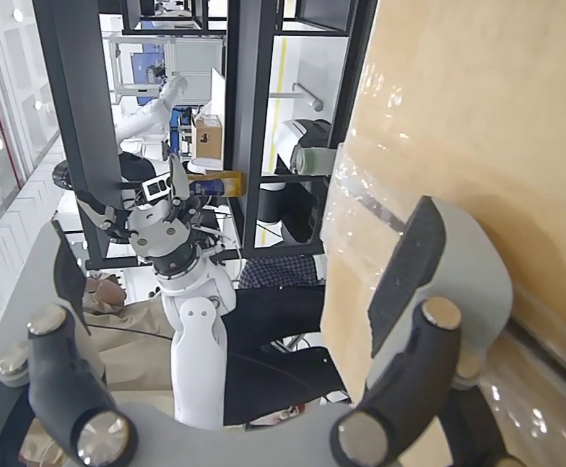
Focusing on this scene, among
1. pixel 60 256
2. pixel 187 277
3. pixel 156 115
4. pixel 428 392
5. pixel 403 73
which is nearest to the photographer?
pixel 428 392

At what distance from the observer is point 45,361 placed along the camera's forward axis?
6.9 cm

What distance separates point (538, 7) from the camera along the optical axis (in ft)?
0.266

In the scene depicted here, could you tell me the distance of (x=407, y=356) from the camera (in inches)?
2.83

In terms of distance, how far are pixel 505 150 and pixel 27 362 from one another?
13.1 centimetres

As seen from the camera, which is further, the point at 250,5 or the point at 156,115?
the point at 156,115

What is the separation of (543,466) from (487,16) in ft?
0.397

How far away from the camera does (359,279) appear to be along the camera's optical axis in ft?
0.604

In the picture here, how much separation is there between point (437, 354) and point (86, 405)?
6.6 cm

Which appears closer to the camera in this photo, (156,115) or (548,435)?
(548,435)

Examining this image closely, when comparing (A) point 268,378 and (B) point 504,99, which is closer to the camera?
(B) point 504,99

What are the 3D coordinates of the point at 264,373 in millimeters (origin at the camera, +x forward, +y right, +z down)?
(900, -52, 348)

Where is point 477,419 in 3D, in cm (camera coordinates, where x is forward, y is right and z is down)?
(8.3, 4.2, 4.1)

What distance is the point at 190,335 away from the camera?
508 millimetres

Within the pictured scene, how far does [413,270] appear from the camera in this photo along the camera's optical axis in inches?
3.42

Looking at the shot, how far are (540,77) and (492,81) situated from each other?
0.014 m

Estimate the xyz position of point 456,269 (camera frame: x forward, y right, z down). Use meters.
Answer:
(0.080, 0.037, 0.009)

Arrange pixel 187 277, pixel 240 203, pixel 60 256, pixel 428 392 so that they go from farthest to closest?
pixel 240 203 > pixel 187 277 > pixel 60 256 > pixel 428 392

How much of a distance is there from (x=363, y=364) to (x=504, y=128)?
0.456 ft

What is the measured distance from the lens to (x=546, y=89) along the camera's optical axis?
84mm

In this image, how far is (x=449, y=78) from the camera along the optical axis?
11.0 cm

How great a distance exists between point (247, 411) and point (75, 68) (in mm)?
831

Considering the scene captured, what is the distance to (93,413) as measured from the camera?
0.064 meters
